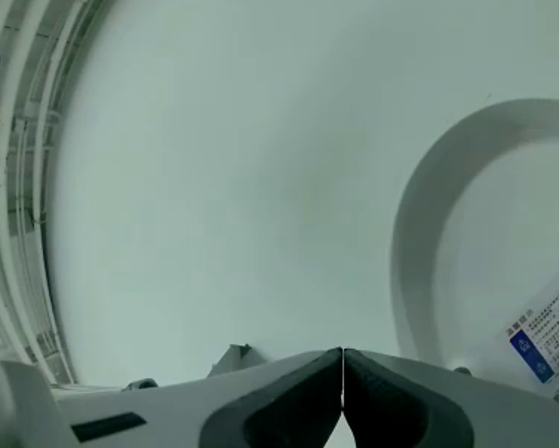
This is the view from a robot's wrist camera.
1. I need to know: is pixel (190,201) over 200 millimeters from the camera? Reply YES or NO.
YES.
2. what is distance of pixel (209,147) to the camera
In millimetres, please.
Its depth is about 426 millimeters.
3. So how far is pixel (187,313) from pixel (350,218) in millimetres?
It's about 439 millimeters.
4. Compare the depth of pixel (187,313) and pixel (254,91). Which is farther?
Pixel (187,313) sits farther back.
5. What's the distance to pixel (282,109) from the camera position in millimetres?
I'd estimate 348 millimeters.
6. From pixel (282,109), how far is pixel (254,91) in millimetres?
The distance is about 70 millimeters.
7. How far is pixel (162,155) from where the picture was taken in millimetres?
Roughly 503 millimeters.
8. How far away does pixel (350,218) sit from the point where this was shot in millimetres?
310 millimeters or so.
